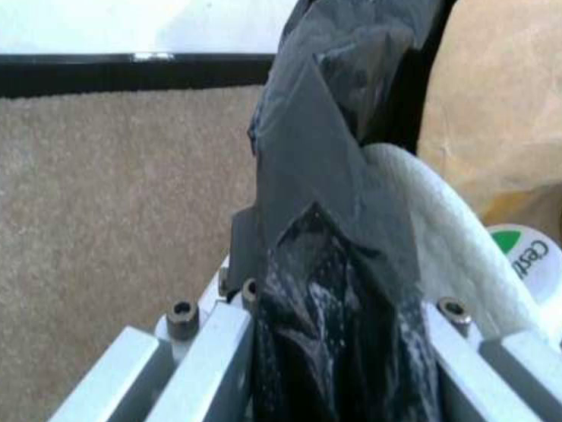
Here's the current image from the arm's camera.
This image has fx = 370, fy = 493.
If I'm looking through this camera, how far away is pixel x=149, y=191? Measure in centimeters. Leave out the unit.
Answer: 48.1
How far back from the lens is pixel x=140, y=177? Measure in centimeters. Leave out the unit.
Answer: 48.0
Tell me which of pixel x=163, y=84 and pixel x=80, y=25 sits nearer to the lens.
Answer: pixel x=80, y=25
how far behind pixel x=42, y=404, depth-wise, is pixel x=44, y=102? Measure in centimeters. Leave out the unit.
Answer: 10.1
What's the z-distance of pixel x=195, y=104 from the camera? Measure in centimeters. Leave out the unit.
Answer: 56.5
